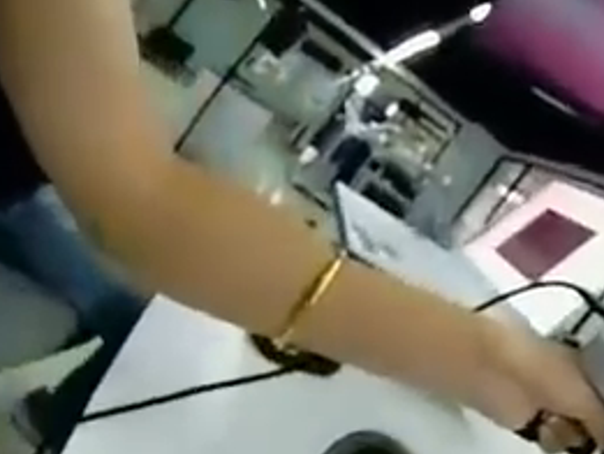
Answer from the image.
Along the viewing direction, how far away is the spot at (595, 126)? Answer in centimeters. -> Around 56.5 centimeters
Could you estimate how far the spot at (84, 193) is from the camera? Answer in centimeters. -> Around 26.6 centimeters
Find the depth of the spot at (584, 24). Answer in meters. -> Around 0.586 meters
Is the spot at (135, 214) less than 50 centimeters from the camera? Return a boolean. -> True
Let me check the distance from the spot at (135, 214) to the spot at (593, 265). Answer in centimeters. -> Around 50.8 centimeters
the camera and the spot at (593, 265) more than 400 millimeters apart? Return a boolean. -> True
